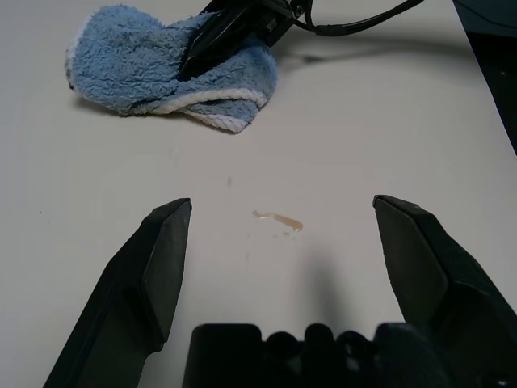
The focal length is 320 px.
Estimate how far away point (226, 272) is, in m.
0.19
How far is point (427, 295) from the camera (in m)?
0.09
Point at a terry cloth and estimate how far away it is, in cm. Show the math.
Position in the image: (124, 56)
Edges: (67, 49), (276, 81)
Apparent size = sqrt((276 - 67)^2 + (81 - 49)^2) = 211 px
Physical size ≈ 17.1 cm
Distance from the camera = focal length * physical size / apparent size = 320 * 17.1 / 211 = 25.9 cm
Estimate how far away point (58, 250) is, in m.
0.19
